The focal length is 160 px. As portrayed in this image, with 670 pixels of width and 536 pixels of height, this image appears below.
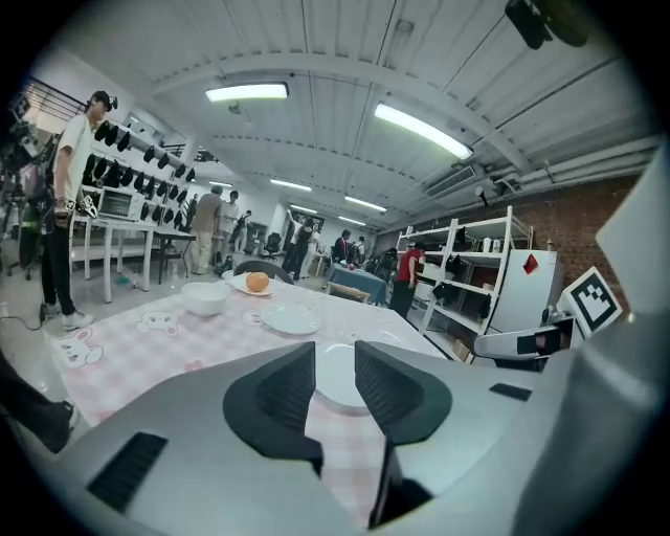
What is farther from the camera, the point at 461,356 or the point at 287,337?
the point at 461,356

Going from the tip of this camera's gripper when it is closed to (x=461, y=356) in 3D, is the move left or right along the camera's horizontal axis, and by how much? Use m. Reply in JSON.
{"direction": "right", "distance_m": 1.512}

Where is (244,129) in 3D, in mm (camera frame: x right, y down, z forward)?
(-1837, -2734, 2332)

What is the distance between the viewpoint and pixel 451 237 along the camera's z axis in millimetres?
2159

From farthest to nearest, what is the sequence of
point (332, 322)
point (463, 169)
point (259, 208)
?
point (259, 208) > point (463, 169) > point (332, 322)

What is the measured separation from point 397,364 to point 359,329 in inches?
15.82

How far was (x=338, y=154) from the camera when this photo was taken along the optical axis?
2831 millimetres

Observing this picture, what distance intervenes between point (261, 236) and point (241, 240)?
0.74 meters

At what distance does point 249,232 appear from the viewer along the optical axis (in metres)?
5.17

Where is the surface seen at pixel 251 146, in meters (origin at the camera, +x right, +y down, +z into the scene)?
(-1.899, -2.692, 2.835)

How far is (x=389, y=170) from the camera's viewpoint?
294.1 cm

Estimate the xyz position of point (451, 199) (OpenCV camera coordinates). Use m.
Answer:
(2.340, -1.316, 2.634)

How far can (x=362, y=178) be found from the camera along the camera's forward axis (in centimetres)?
364.4

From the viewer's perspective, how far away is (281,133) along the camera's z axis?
2.45 metres

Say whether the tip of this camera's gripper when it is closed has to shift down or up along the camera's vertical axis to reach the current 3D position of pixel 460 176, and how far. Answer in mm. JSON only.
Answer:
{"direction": "up", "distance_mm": 1493}

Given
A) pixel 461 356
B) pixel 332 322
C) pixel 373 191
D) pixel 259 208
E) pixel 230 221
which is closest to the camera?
pixel 332 322

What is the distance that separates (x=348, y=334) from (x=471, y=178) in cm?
291.9

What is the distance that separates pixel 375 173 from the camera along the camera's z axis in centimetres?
308.4

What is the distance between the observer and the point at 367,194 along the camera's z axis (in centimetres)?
453.5

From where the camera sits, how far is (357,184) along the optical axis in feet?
13.41

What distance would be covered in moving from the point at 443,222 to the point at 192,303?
4493 mm

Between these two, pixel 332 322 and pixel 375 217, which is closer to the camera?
pixel 332 322

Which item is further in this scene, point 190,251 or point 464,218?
point 464,218

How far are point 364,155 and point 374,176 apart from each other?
754 mm

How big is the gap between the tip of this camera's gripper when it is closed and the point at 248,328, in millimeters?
278

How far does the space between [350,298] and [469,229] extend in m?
2.15

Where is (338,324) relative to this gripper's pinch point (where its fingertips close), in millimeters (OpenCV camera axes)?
(1, 121, 335)
